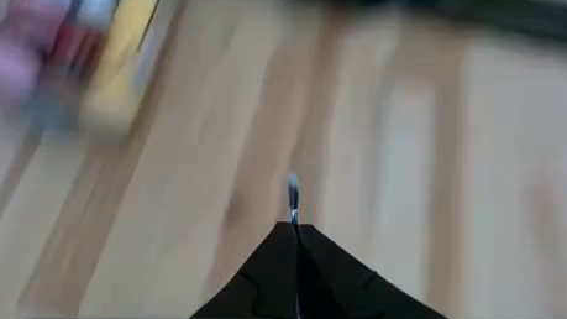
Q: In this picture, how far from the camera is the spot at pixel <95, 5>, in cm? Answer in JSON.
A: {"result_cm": 32.8}
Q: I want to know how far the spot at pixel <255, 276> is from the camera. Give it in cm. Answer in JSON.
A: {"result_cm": 7.2}
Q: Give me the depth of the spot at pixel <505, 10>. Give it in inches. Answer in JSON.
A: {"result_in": 19.0}
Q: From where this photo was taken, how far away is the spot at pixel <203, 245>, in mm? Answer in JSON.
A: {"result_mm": 324}
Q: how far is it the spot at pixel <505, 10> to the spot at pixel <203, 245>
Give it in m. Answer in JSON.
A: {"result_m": 0.433}
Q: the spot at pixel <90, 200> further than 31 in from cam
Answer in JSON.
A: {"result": false}
